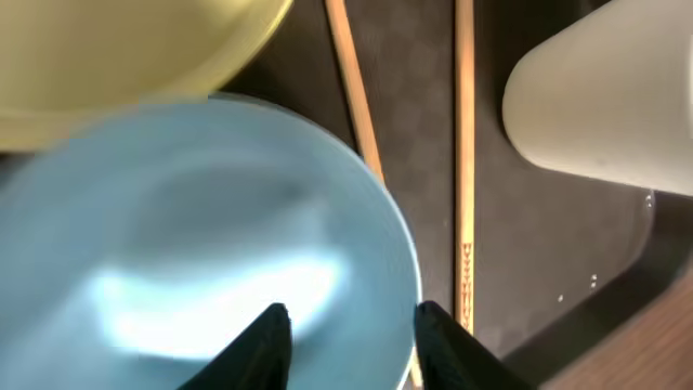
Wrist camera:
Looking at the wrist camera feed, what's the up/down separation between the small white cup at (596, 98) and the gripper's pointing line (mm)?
up 51
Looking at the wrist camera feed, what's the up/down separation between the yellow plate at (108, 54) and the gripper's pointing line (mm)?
up 63
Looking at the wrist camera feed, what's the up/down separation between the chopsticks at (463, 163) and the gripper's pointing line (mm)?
up 16
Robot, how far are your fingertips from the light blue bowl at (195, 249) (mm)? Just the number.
63
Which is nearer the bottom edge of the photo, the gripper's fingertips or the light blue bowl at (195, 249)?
The gripper's fingertips
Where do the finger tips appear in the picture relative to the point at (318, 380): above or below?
Above
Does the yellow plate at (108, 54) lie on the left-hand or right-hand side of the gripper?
left
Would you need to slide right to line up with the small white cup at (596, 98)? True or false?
True
